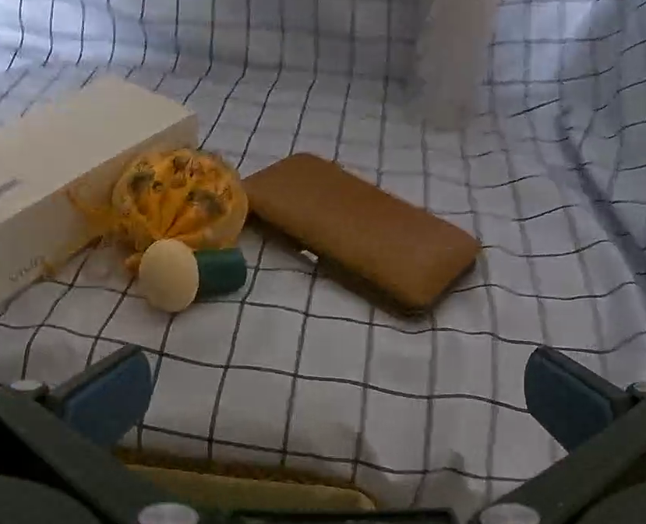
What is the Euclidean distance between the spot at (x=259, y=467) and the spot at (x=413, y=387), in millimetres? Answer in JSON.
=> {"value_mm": 84}
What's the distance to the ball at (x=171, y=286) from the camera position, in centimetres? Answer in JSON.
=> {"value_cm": 29.0}
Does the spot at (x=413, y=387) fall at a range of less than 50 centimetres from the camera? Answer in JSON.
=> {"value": true}
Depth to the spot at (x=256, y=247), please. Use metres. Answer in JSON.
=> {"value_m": 0.352}
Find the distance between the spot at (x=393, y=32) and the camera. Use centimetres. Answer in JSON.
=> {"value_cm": 50.7}
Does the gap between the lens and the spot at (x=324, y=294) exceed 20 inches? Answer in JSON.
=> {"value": false}
